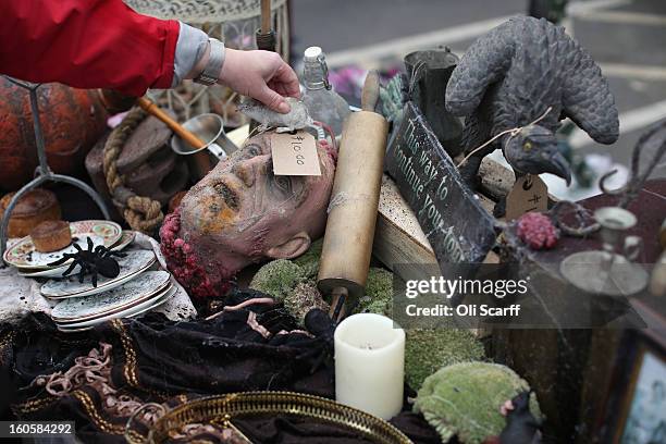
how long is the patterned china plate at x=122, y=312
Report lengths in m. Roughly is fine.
0.2 meters
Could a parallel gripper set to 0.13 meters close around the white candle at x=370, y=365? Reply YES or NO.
YES
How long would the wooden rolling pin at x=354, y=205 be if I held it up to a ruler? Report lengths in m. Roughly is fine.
0.4 meters
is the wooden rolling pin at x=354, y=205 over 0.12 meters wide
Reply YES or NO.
NO
